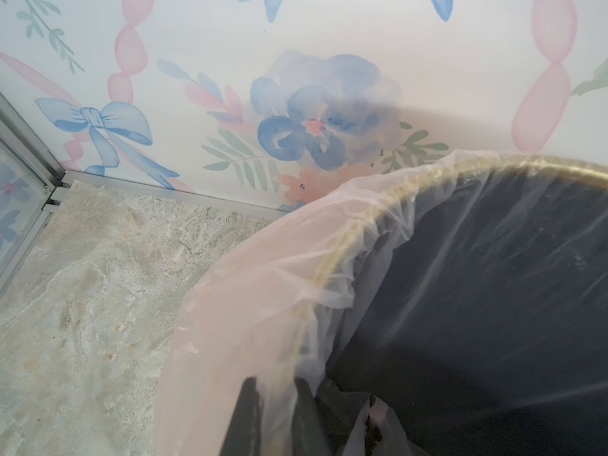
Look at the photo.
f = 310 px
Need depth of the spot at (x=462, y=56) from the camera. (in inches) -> 9.4
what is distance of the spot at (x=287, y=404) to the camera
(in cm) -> 7.9
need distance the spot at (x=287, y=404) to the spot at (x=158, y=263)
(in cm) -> 34.7
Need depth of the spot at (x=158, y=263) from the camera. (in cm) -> 37.6
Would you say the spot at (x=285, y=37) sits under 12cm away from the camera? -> No.
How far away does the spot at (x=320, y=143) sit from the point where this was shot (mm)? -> 330
